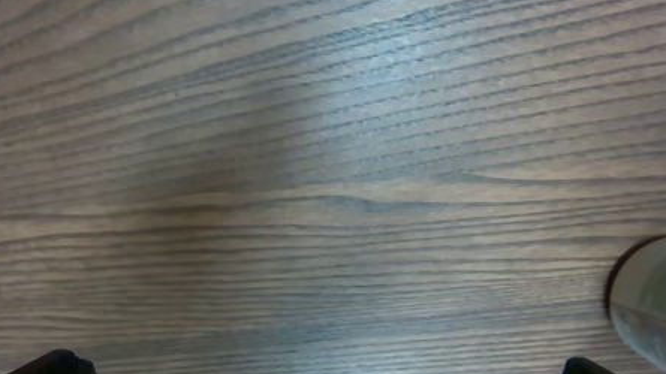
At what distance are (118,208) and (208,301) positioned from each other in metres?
0.064

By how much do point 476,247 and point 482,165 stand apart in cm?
4.2

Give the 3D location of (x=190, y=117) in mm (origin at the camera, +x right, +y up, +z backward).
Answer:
(-68, 33, -234)

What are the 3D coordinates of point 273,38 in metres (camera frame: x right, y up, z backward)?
(-0.028, 0.070, -0.231)

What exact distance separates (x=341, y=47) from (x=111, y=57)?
10.9cm

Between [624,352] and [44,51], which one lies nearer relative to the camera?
[44,51]

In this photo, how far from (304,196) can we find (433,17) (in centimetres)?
10.5

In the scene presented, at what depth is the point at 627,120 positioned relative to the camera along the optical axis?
0.246m

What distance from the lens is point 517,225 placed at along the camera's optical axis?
0.249 metres

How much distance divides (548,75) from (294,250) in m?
0.151

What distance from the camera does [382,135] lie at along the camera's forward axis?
0.787 ft

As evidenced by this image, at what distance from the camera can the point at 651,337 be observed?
8.69 inches

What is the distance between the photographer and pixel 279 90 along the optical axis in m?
0.234

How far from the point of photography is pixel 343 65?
23.4 cm

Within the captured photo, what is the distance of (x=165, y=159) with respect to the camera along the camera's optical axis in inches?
9.27

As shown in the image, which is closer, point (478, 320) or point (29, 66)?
point (29, 66)

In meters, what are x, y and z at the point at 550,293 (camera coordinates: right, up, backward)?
(0.114, -0.056, -0.255)

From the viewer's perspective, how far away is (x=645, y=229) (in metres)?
0.253

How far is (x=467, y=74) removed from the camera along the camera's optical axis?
0.782 feet

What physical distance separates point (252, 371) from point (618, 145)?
0.220 metres

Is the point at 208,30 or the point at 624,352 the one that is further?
the point at 624,352
